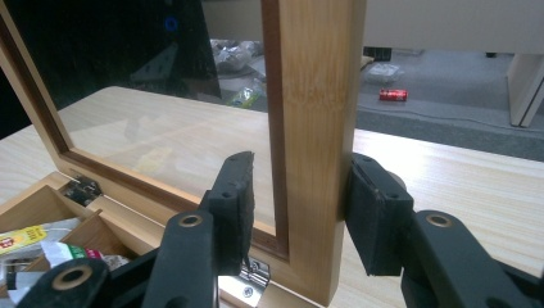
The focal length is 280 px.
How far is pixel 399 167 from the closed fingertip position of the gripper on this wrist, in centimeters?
20.3

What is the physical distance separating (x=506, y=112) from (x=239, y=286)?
167.8 centimetres

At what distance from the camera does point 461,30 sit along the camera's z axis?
3.865ft

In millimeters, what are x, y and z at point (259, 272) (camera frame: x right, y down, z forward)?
(-5, 53, 124)

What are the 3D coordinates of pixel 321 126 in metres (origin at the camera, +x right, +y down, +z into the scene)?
(0.012, -0.007, 0.069)

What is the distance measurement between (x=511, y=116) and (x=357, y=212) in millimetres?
1621

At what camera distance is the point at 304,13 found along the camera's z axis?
0.06m

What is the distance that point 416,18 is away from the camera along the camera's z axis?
121.7 centimetres

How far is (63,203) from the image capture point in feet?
0.71

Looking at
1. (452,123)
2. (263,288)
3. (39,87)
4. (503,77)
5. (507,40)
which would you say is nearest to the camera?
(263,288)

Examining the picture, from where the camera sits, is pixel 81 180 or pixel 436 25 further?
pixel 436 25

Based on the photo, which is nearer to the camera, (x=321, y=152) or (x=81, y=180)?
(x=321, y=152)

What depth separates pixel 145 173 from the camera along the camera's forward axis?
16.4 cm

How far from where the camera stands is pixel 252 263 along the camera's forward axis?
123 millimetres

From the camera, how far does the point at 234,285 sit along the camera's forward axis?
0.12m

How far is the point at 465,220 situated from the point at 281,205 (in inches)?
8.13

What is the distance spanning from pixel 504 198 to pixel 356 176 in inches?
9.08

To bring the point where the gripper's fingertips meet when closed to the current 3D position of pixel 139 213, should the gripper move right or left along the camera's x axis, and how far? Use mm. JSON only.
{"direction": "left", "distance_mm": 90}

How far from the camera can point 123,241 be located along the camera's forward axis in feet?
0.60

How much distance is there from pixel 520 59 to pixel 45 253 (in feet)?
6.20

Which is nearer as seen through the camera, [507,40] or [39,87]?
[39,87]

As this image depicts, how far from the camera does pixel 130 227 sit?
0.16m

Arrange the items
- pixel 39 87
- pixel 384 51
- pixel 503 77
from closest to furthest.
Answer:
1. pixel 39 87
2. pixel 503 77
3. pixel 384 51

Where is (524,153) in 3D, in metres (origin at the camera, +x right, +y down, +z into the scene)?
(1.017, -0.002, 1.115)

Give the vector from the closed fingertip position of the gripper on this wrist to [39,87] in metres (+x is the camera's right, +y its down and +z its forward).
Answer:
(-0.162, -0.050, 0.070)

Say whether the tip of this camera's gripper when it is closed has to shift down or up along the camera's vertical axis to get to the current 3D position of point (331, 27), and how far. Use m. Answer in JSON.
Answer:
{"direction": "up", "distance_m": 0.033}
